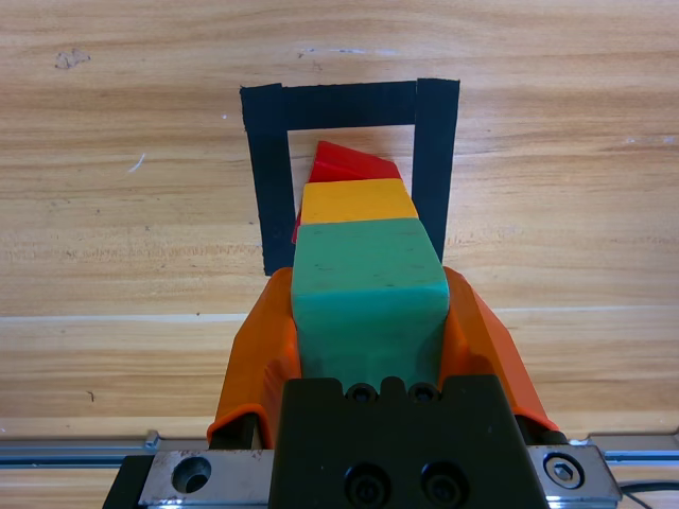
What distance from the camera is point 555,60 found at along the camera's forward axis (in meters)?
0.19

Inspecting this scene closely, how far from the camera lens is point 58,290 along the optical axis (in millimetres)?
252

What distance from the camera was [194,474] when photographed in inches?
2.99

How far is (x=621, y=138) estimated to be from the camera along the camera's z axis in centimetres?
20.3

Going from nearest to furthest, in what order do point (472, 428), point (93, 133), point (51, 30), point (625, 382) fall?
point (472, 428) → point (51, 30) → point (93, 133) → point (625, 382)

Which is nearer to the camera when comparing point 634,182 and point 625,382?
point 634,182

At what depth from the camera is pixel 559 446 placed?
0.239 ft

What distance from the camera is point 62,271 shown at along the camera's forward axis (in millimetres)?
246

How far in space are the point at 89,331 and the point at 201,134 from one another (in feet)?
0.51

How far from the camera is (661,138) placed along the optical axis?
20.3cm

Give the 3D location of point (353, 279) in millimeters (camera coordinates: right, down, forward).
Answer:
(4, 6, 108)

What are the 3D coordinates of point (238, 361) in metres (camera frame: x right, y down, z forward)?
(-0.024, 0.024, 0.098)

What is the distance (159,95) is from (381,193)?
12.2 centimetres

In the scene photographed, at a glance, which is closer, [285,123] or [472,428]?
[472,428]

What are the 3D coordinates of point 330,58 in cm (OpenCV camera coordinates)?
(-0.4, -9.1, 18.9)

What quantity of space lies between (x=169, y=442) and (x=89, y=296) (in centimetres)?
13.4

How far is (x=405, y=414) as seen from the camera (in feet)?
0.23

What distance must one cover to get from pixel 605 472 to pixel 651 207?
0.676 ft

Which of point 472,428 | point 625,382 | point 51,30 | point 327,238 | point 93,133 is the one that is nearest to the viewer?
point 472,428

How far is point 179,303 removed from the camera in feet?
0.84

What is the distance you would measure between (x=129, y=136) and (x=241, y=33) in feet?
0.25

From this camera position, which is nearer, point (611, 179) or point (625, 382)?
point (611, 179)

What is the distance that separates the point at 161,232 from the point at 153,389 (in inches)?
4.95
